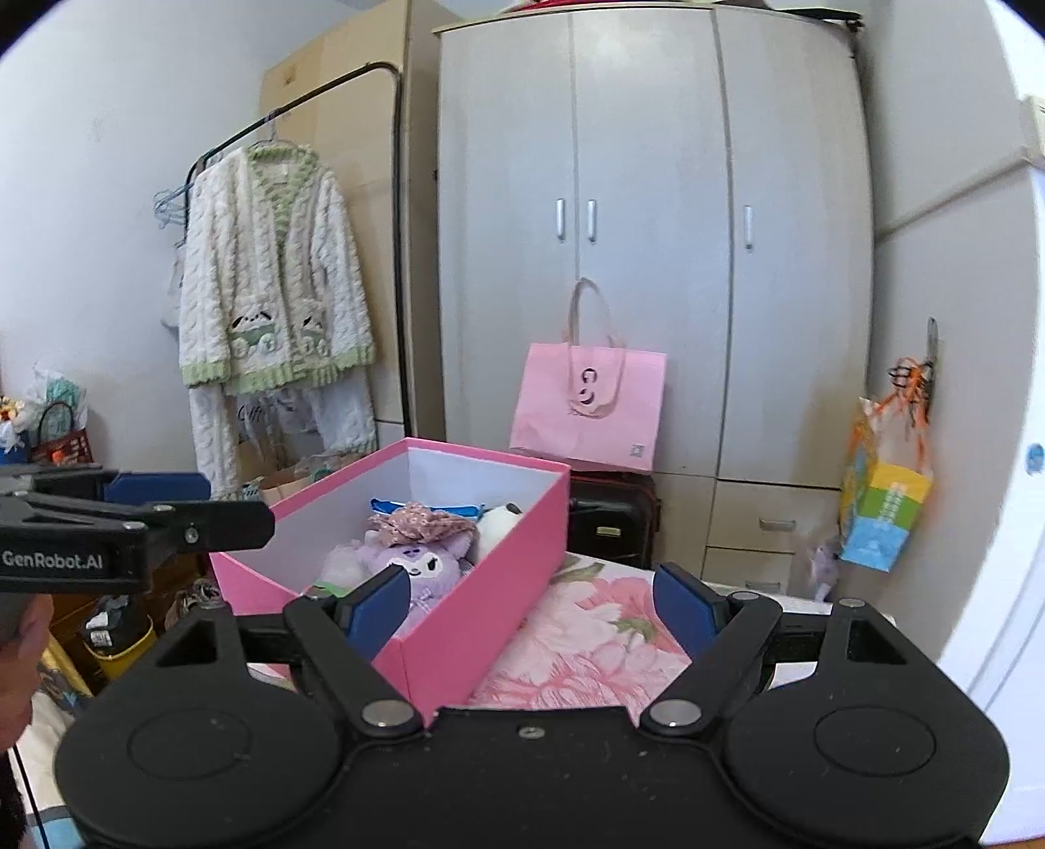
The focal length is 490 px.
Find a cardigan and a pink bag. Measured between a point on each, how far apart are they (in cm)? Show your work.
Cardigan: pixel (273, 302), depth ≈ 103.3 cm
Pink bag: pixel (589, 405), depth ≈ 102.4 cm
Difference in the image plane ≈ 80.3 cm
Depth difference = 103.3 - 102.4 = 0.9 cm
Straight-line distance = sqrt(difference in the image plane^2 + depth difference^2) = sqrt(80.3^2 + 0.9^2) = 80.3 cm
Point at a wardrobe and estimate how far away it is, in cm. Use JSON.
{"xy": [673, 154], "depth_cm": 89.2}
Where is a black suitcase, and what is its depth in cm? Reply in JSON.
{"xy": [614, 508], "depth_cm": 97.4}
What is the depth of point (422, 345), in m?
1.346
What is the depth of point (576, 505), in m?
0.992
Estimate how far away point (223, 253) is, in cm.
89.6
